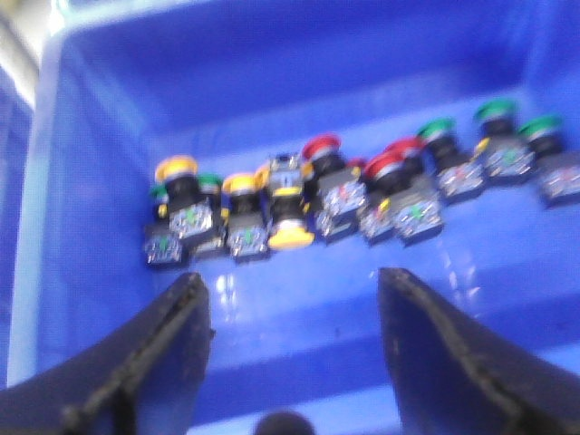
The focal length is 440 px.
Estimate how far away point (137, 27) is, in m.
0.361
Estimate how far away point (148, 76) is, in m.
0.407
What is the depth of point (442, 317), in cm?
8.9
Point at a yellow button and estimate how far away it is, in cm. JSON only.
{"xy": [291, 237], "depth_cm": 36.2}
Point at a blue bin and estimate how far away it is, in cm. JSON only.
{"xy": [228, 83], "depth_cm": 43.2}
